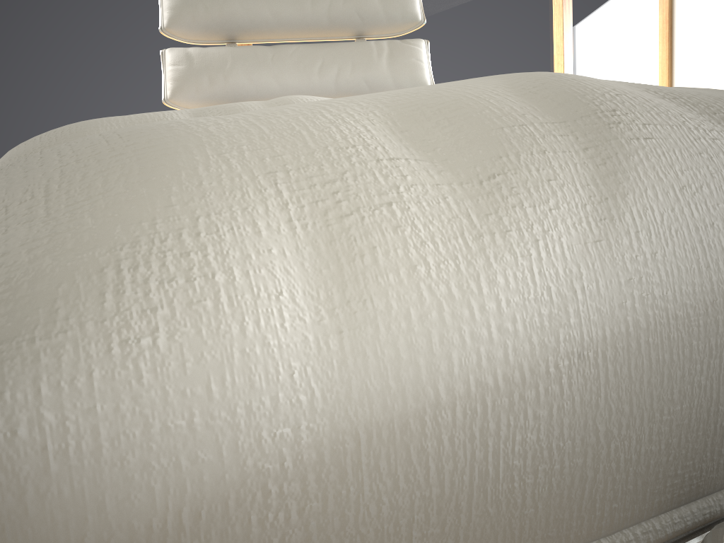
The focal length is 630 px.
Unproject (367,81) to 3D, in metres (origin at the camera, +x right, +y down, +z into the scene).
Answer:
(0.01, -0.35, 1.30)

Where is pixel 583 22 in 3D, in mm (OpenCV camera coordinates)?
(1226, -1270, 3465)

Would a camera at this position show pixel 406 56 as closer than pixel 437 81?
Yes

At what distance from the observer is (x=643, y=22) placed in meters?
3.76

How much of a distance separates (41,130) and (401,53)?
136 centimetres

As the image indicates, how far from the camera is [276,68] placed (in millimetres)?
1270

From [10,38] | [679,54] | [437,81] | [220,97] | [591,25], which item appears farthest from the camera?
[679,54]

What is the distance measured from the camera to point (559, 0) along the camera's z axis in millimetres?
3344

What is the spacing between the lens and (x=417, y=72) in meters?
1.31

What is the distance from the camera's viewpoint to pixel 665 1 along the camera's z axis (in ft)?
12.7

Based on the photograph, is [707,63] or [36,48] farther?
[707,63]

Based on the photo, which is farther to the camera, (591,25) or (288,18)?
(591,25)

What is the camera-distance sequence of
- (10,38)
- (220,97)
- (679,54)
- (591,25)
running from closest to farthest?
(220,97) → (10,38) → (591,25) → (679,54)

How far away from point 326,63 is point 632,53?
3066mm

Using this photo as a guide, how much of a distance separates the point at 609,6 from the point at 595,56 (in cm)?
31

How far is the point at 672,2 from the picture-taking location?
3.86 m

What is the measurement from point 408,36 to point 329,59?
167cm

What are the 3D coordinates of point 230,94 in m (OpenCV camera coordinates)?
(-0.27, -0.32, 1.27)

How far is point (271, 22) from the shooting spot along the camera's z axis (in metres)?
1.32

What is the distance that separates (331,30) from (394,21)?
136 mm

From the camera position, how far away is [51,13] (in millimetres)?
2049

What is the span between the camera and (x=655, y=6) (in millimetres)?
3803

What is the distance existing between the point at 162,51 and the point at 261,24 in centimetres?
21
